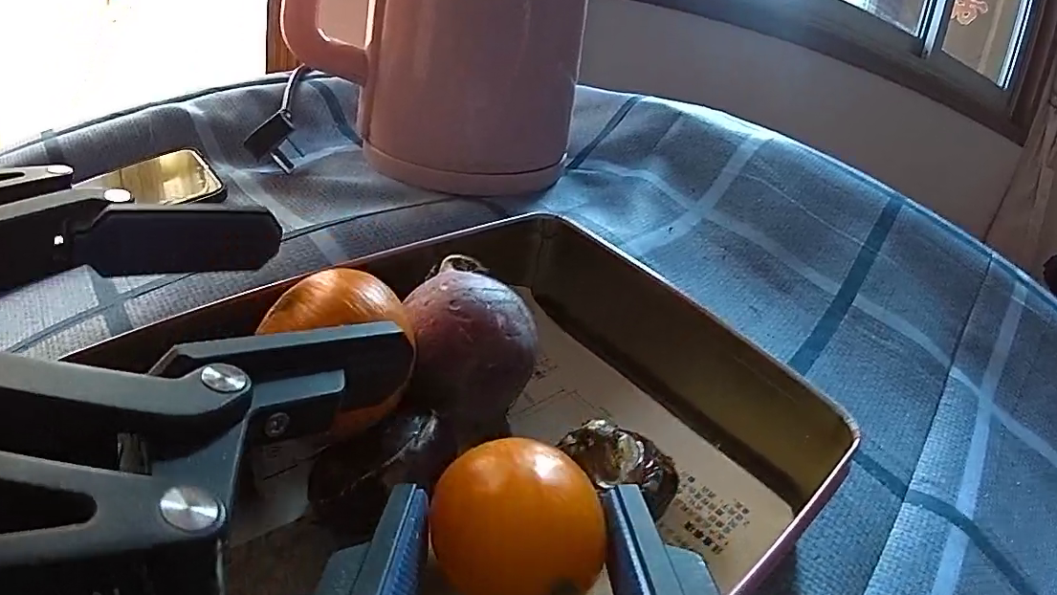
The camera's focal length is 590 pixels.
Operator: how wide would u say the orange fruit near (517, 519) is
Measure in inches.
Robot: Roughly 1.4 in.
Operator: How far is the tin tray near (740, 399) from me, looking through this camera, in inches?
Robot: Roughly 7.5 in.
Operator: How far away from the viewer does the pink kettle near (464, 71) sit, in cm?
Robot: Roughly 31.0 cm.
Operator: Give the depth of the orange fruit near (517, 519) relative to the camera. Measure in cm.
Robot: Roughly 10.4 cm.
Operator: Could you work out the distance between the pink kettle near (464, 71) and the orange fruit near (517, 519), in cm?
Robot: Roughly 28.2 cm.
